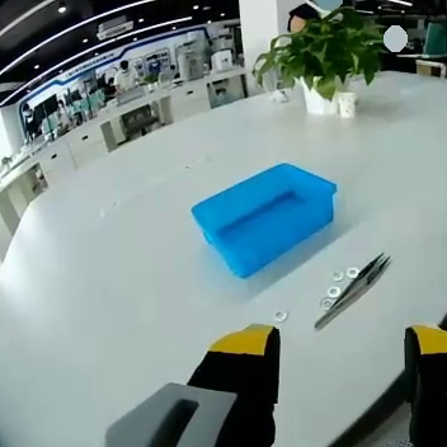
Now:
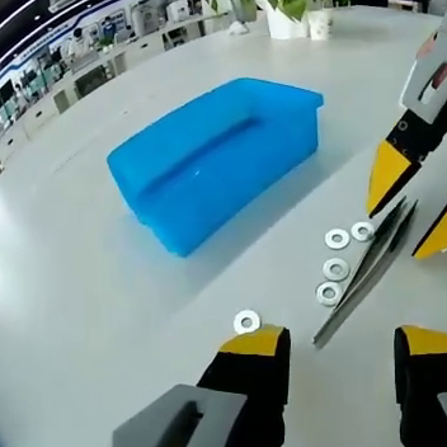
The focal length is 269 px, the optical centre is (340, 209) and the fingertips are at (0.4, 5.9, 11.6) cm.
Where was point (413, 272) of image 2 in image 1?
[380, 294]
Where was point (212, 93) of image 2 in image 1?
[263, 173]
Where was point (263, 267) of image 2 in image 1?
[292, 288]
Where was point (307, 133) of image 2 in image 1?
[326, 211]
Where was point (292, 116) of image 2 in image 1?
[316, 198]
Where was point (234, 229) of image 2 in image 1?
[276, 266]
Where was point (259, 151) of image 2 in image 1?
[295, 221]
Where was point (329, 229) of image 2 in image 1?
[333, 270]
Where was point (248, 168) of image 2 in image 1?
[288, 230]
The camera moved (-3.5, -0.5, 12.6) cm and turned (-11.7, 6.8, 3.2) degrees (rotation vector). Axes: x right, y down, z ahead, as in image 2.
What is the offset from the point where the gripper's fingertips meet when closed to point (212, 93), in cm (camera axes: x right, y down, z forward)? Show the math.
In image 1: (263, 173)
Lens distortion: too large to triangulate
Depth ≈ 23.2 cm
Right of the camera ≈ -13.0 cm
Down from the camera ≈ -11.7 cm
From the fingertips = (right, down, depth) - fingertips = (-13.0, -11.7, 23.2) - (0.4, 5.9, 11.6) = (-13.4, -17.6, 11.6) cm
Between the fingers? no
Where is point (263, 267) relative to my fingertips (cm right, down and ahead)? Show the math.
In image 1: (292, 288)
Lens distortion: too large to triangulate
Depth ≈ 16.1 cm
Right of the camera ≈ -4.8 cm
Down from the camera ≈ 3.6 cm
From the fingertips = (right, down, depth) - fingertips = (-4.8, 3.6, 16.1) - (0.4, 5.9, 11.6) = (-5.2, -2.3, 4.5) cm
Between the fingers? no
